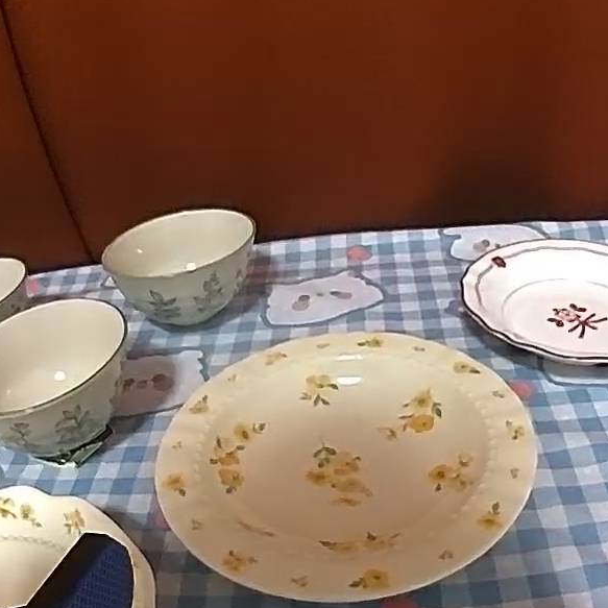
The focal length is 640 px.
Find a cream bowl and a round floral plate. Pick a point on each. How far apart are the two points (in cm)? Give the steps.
Cream bowl: at (40, 381), depth ≈ 40.2 cm
Round floral plate: at (346, 465), depth ≈ 36.7 cm
Difference in the image plane ≈ 22.5 cm
Depth difference = 40.2 - 36.7 = 3.5 cm
Distance = sqrt(difference in the image plane^2 + depth difference^2) = sqrt(22.5^2 + 3.5^2) = 22.8 cm
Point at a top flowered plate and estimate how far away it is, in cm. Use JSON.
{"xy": [573, 300], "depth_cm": 50.5}
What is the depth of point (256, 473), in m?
0.359
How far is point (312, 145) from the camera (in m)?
0.571
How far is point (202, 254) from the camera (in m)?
0.532
